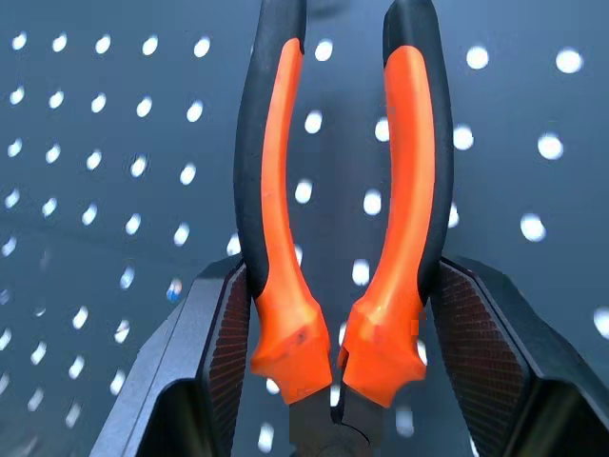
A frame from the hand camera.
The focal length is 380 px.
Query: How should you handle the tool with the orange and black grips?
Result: Hold it firmly by its coated handles and keep clear of the metal jaws.
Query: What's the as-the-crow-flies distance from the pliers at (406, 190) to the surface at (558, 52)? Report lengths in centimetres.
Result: 8.8 cm
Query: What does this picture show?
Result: It shows a pair of pliers or a similar hand tool with orange and black handles between my gripper fingers, against a dark perforated panel.
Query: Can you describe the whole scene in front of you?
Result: A hand tool with orange and black handles is between my two dark gripper fingers, with its handles pointing up in the view and its metal end at the bottom. Behind it is a dark grey panel covered in rows of holes that look bright white.
